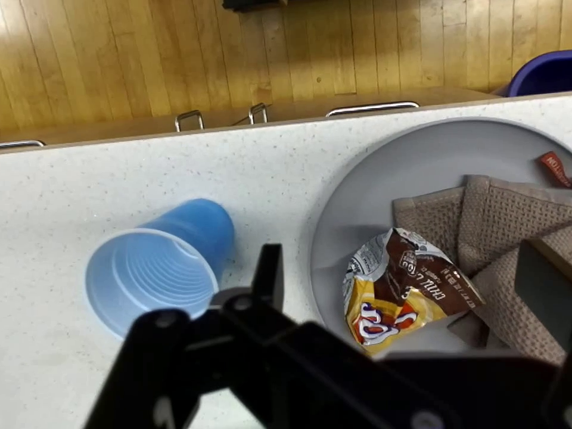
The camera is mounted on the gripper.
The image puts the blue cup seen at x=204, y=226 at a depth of 0.336m.
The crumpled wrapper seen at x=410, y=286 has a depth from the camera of 0.348m.
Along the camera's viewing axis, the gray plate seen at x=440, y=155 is 0.352m out.
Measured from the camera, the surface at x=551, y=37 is 1.056m away.
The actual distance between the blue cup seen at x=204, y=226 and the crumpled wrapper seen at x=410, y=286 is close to 0.170m.
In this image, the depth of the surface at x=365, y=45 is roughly 1.123m.
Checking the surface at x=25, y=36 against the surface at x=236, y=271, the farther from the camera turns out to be the surface at x=25, y=36.
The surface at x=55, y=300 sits 0.452m from the camera.
